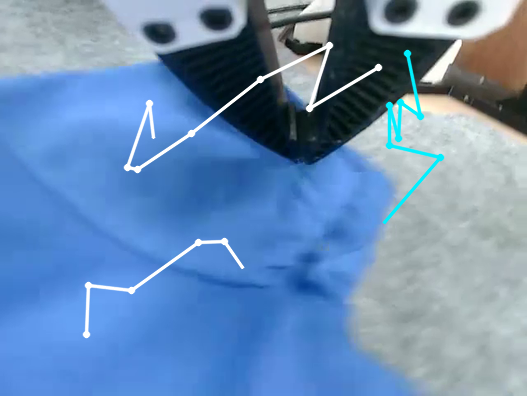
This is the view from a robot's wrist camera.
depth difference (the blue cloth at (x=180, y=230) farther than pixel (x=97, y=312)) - 21 millimetres.
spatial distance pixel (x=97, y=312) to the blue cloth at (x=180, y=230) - 35 millimetres.
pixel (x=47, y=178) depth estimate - 133 millimetres.
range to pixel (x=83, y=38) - 213 millimetres.
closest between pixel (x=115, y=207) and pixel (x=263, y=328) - Pixel (x=263, y=328).
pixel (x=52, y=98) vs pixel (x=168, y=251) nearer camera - Pixel (x=168, y=251).
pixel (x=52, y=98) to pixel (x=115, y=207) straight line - 69 millimetres.
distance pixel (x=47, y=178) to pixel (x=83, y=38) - 119 millimetres.
